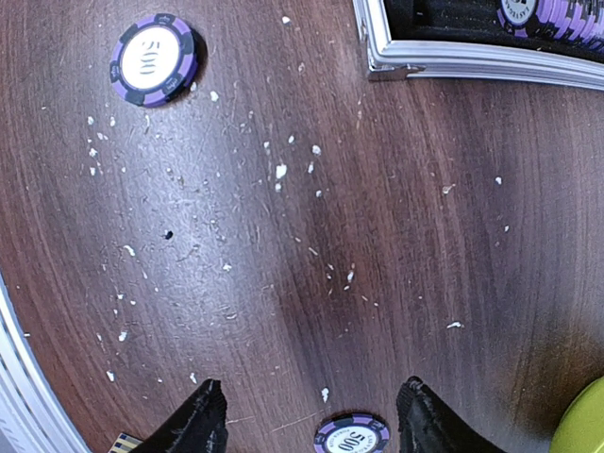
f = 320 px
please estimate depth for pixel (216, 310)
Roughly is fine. Around 5 in
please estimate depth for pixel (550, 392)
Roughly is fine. Around 5 in
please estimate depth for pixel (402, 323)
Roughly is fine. Around 5 in
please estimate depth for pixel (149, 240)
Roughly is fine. Around 5 in
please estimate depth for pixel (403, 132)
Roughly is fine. Around 5 in
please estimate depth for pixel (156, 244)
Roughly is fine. Around 5 in
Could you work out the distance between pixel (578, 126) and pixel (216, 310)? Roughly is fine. Around 8 in
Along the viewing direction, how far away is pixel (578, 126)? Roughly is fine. Around 4 in
